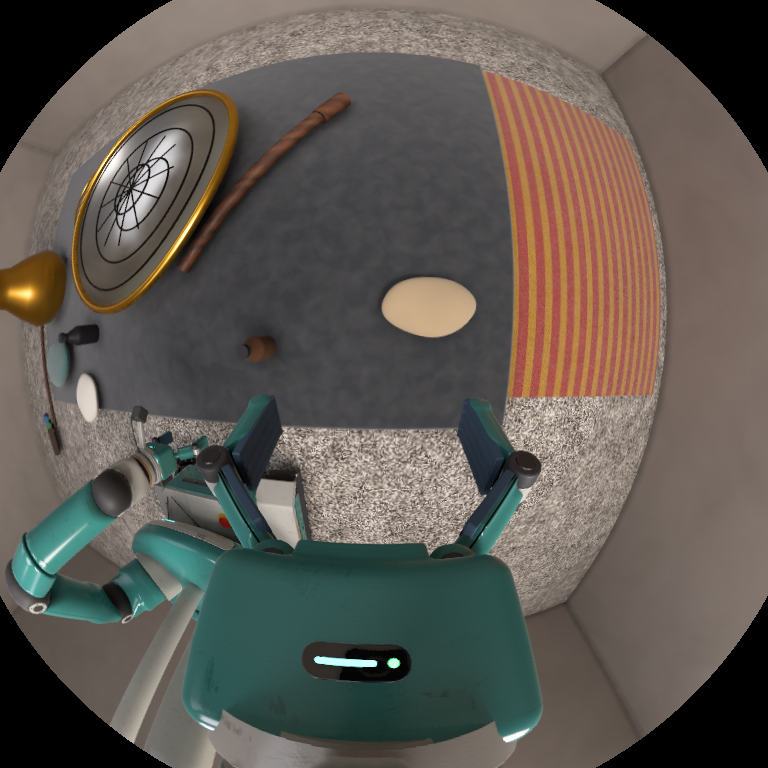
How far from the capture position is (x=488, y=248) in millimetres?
558

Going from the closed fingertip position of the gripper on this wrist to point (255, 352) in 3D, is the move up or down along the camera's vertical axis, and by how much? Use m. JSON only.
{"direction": "up", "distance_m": 0.082}

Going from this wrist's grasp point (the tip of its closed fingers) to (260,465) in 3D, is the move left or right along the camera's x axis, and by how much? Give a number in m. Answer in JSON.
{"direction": "left", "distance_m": 0.049}

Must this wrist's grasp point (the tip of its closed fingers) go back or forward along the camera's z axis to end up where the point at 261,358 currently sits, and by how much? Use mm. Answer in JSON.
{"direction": "forward", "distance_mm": 390}

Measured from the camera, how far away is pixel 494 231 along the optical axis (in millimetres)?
548

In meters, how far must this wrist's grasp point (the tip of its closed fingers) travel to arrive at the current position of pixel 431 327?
0.453

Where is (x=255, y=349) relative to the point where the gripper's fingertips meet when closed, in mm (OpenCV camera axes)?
(-257, -88, 363)

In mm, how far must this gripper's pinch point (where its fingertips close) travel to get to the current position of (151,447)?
464

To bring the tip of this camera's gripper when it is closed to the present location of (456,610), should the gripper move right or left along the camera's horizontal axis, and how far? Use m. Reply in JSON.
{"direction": "right", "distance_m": 0.022}

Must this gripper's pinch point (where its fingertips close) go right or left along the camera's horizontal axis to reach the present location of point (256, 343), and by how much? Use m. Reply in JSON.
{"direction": "left", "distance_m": 0.258}

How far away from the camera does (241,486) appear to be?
7.7cm

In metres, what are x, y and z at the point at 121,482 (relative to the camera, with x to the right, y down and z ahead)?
(-0.384, 0.144, 0.230)

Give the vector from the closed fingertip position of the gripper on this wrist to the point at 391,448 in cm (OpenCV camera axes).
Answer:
(2.8, 16.1, 57.8)

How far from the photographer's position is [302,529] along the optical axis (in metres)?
0.694

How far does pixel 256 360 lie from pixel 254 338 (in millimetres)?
47

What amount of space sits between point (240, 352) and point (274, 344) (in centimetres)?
11.8

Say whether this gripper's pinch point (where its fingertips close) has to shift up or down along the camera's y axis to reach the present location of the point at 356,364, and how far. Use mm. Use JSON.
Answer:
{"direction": "up", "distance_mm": 62}

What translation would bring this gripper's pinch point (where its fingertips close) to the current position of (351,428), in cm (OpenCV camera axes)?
(-7.3, 9.4, 51.2)

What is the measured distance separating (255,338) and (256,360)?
0.047 metres

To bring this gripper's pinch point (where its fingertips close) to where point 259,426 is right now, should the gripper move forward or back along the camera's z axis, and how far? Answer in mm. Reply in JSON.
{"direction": "back", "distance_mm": 27}
